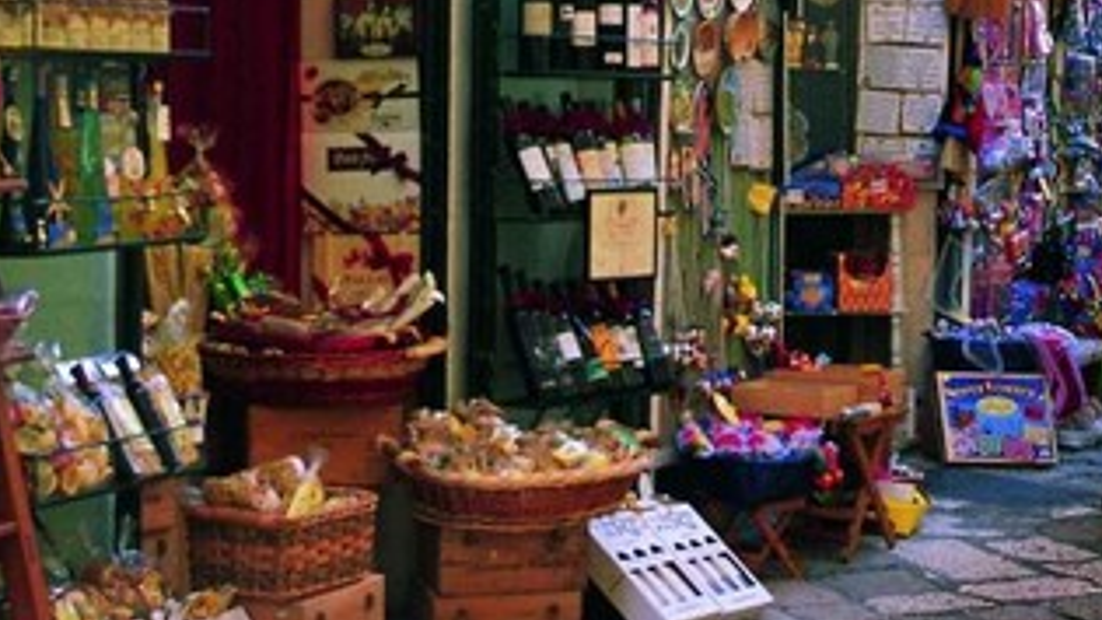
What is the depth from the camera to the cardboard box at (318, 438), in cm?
594.1
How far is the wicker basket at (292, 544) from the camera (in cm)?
519.5
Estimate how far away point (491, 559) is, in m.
5.96
